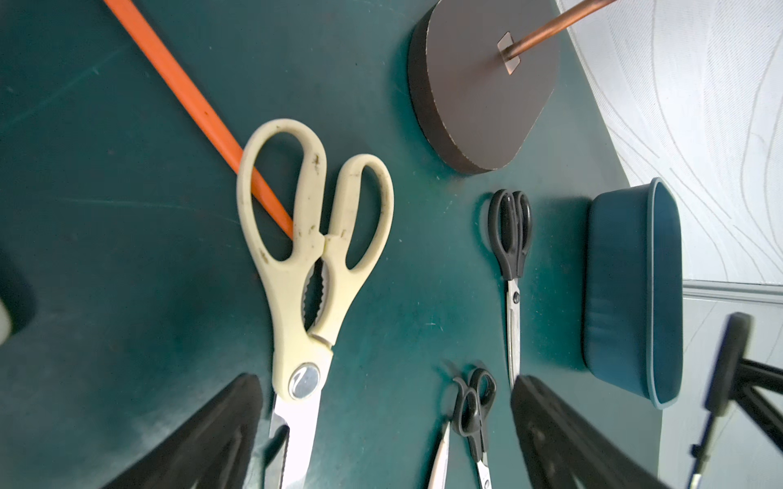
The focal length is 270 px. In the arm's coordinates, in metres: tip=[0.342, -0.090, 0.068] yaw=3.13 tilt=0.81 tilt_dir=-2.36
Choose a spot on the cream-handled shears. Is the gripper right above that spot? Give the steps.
Cream-handled shears: at (313, 253)
Where the gripper would land: (330, 354)
Offset right in the picture ≈ -0.011 m
Offset up in the picture ≈ 0.045 m
Picture right, in the arm's axes = (cos(yaw), sin(yaw)) = (cos(3.13), sin(3.13)) = (-1.000, 0.012)
Picture up, in the arm's axes = (-sin(yaw), cos(yaw)) = (-0.012, -1.000)
Move = offset right × picture right + offset up × picture up = -0.011 × (-1.000, 0.012) + 0.045 × (-0.012, -1.000) = (0.010, -0.045) m
Target = tip + move = (0.342, -0.090) + (0.010, -0.045) = (0.352, -0.135) m
Distance to move = √(0.010² + (-0.045)²) = 0.046 m
Lined up (within 0.02 m)? 0.046 ≥ 0.02, so no
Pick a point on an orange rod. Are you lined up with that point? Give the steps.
Orange rod: at (190, 92)
Where the gripper would land: (330, 354)
Offset right in the picture ≈ -0.059 m
Offset up in the picture ≈ 0.104 m
Picture right, in the arm's axes = (cos(yaw), sin(yaw)) = (cos(3.13), sin(3.13)) = (-1.000, 0.012)
Picture up, in the arm's axes = (-sin(yaw), cos(yaw)) = (-0.012, -1.000)
Move = offset right × picture right + offset up × picture up = -0.059 × (-1.000, 0.012) + 0.104 × (-0.012, -1.000) = (0.058, -0.105) m
Target = tip + move = (0.342, -0.090) + (0.058, -0.105) = (0.400, -0.195) m
Distance to move = √(0.058² + (-0.105)²) = 0.120 m
Lined up (within 0.02 m)? 0.120 ≥ 0.02, so no
